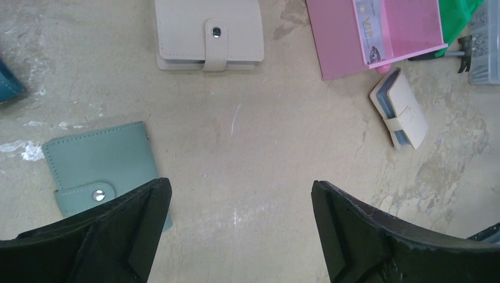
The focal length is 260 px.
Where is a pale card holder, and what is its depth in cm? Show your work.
Location: (209, 36)
Edges: (155, 35), (262, 35)
Apparent size = 262 - 155 = 107 px
Real size ≈ 10.5 cm
Distance = focal length · real size / apparent size = 260 · 10.5 / 107 = 25.5 cm
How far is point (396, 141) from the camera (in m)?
0.388
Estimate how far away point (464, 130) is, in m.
0.488
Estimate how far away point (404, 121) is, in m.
0.359
